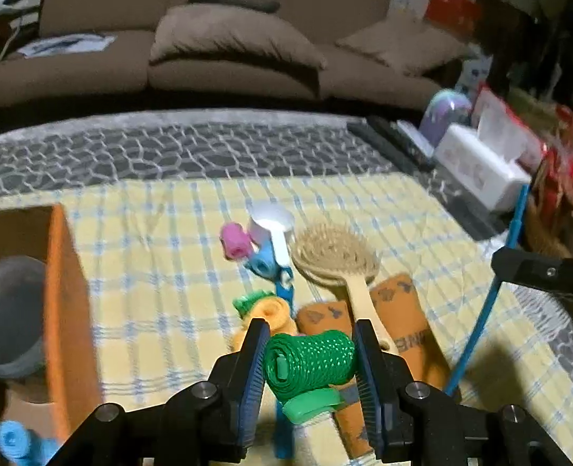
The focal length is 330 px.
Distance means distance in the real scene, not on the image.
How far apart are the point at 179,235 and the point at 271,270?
10.0 cm

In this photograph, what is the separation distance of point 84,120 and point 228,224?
1.174 ft

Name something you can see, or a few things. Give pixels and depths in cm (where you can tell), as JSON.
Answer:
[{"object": "wooden hairbrush", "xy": [339, 269], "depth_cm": 29.2}, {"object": "orange towel", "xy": [404, 322], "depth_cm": 24.2}, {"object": "blue roller", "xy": [16, 440]}, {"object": "pink roller", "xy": [233, 243], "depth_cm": 29.5}, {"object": "checked cloth", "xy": [165, 275], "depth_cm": 27.0}, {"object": "orange cardboard box", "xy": [66, 317], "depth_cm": 14.1}]

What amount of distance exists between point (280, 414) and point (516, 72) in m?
2.92

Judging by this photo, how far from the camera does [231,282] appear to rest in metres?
0.28

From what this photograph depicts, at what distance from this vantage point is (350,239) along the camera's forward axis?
348 mm

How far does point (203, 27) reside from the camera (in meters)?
0.78

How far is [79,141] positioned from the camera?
0.39 m

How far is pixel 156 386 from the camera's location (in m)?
0.19

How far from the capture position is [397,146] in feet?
1.87

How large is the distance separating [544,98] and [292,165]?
119.43 inches

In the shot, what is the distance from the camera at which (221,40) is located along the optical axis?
79.7cm

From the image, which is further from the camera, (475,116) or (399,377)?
(475,116)

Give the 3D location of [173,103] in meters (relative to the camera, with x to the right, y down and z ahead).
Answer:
(-0.349, -0.396, 0.901)

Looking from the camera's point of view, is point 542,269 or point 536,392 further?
point 536,392

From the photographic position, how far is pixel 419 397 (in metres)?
0.07

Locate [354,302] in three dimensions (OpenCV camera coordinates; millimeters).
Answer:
(55, 56, 256)

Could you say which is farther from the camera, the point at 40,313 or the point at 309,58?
the point at 309,58
